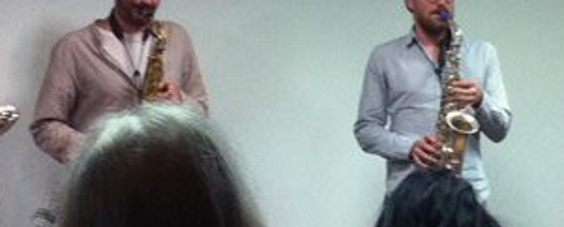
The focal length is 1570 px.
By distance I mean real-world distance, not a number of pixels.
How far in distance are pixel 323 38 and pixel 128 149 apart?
3.93m

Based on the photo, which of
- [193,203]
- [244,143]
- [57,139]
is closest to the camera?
[193,203]

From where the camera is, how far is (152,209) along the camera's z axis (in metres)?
1.55

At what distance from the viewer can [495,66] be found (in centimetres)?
485

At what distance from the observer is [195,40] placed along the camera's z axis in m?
5.23

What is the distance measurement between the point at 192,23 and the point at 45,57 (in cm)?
52

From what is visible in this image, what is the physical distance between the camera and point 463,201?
8.69 feet

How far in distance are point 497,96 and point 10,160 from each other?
155cm

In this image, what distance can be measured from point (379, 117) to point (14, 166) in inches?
46.2

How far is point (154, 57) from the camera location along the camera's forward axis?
4.50 meters

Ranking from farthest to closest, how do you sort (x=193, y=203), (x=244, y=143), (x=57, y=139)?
(x=244, y=143), (x=57, y=139), (x=193, y=203)

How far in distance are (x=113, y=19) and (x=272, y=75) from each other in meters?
0.91

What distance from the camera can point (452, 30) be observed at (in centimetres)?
482

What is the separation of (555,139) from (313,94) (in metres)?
1.02

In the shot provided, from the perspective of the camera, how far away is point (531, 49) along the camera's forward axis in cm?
583

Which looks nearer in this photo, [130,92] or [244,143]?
[130,92]

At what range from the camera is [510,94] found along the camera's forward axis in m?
5.82

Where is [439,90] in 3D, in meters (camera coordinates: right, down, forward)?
(0.48, -0.07, 4.74)

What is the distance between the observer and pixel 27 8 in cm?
497

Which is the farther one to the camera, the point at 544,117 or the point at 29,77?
the point at 544,117

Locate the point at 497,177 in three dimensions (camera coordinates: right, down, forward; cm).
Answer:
(80, 24, 579)

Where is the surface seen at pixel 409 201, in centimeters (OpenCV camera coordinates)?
(22, 15, 267)

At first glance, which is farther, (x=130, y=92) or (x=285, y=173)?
(x=285, y=173)
